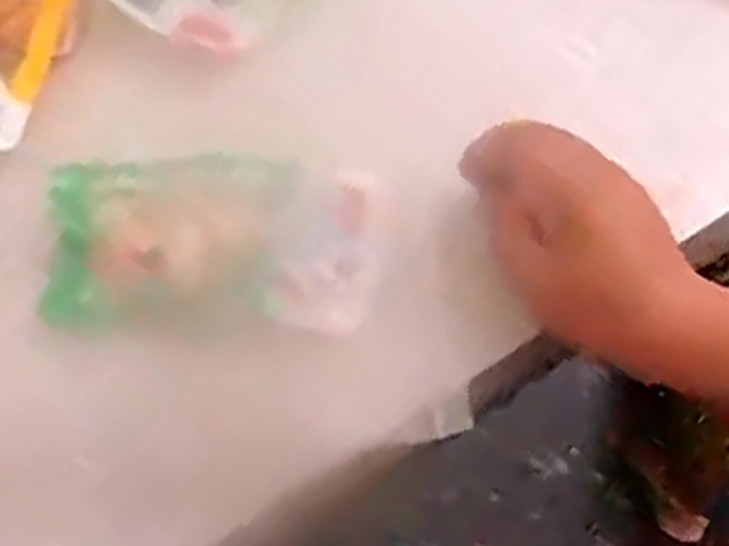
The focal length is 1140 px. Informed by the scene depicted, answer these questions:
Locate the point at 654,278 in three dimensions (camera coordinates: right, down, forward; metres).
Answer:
(0.106, 0.002, 0.406)

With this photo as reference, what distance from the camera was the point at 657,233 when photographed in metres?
0.421

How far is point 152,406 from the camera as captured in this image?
46.9 cm

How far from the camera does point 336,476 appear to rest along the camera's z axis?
1.399ft

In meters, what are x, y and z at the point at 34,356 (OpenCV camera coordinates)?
(-0.122, 0.032, 0.473)

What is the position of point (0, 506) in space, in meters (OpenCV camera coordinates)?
(-0.131, 0.087, 0.465)

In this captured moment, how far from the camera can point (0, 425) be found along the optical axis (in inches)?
18.54

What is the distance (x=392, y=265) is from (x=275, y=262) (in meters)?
0.045

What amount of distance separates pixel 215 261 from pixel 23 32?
146 mm

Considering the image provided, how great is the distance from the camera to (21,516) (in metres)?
0.465

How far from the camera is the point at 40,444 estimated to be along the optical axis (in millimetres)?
469

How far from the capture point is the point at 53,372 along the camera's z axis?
0.472 m

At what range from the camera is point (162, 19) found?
21.01 inches

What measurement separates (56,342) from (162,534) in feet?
0.277

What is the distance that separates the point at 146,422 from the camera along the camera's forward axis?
18.48 inches
